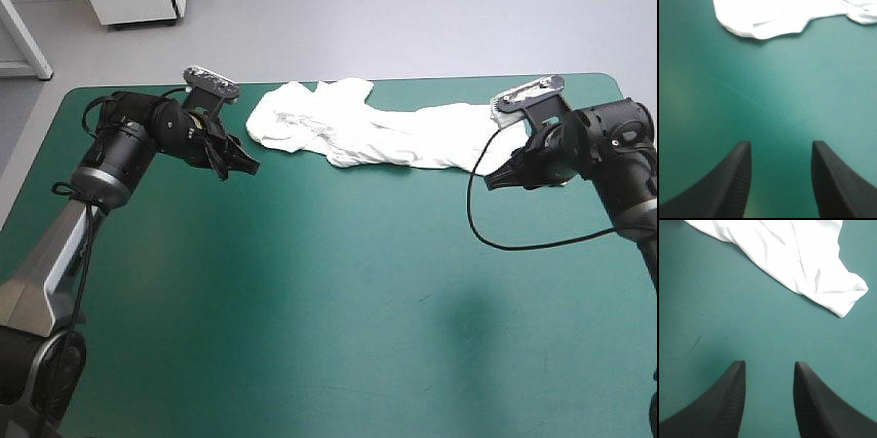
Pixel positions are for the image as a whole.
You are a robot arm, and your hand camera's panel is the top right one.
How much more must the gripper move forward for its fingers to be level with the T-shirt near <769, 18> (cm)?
23.8
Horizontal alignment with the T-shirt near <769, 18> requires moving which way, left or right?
left
